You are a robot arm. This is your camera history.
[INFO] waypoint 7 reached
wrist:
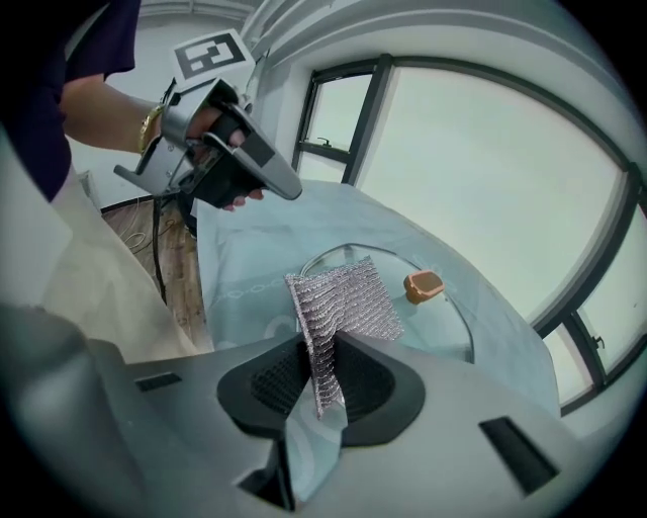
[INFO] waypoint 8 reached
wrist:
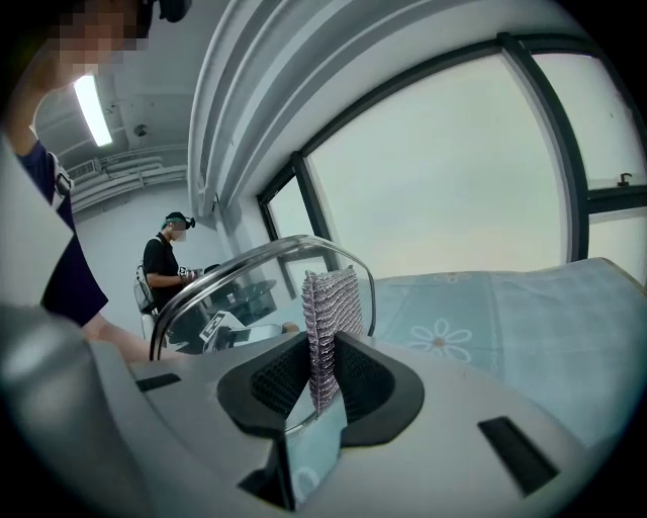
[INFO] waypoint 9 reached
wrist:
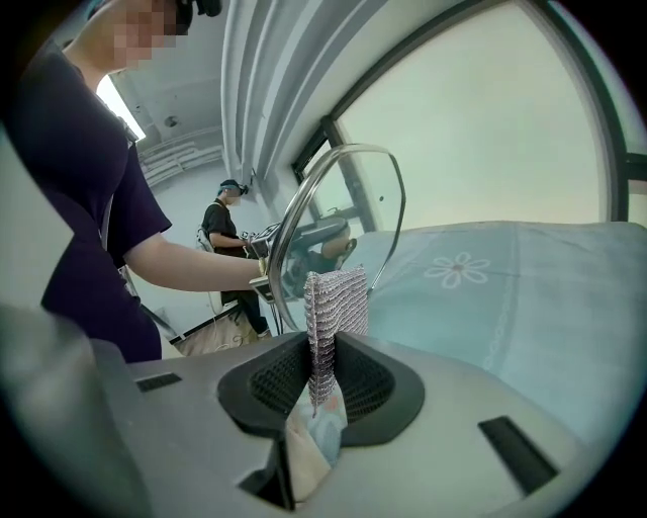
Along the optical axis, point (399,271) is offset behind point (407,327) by 17 cm.
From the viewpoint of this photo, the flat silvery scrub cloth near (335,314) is 10 cm away.
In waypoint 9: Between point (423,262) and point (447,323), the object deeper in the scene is point (423,262).
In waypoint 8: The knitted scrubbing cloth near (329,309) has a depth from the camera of 10 cm.
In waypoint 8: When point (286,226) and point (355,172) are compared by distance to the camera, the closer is point (355,172).
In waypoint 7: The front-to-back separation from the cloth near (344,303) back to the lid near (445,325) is 9 cm.
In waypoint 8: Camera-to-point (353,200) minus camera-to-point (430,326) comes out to 77 cm.
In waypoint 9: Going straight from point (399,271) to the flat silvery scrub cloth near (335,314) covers 35 cm.
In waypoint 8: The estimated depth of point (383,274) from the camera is 110 cm.
